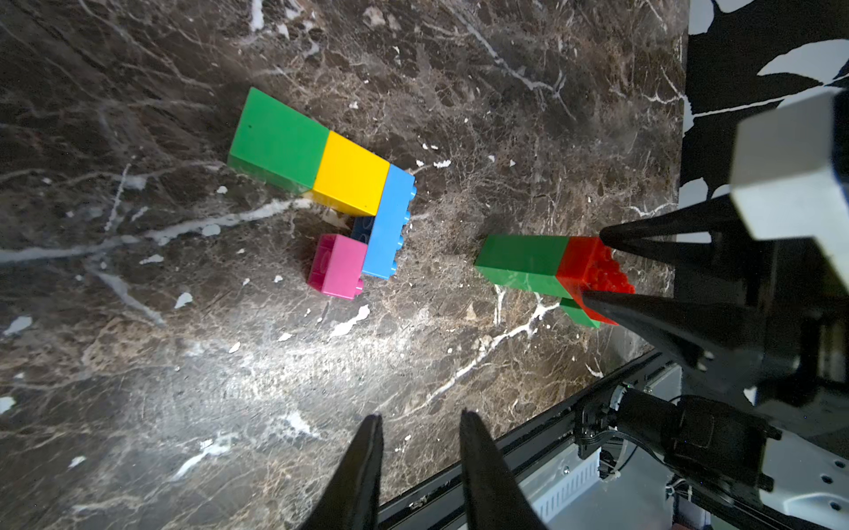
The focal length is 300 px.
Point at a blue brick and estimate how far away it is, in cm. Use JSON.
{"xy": [390, 225], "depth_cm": 18.1}
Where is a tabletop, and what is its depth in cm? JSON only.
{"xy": [184, 368], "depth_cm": 15.5}
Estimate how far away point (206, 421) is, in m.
0.162
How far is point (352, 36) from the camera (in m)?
0.194
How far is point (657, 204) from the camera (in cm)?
48.9
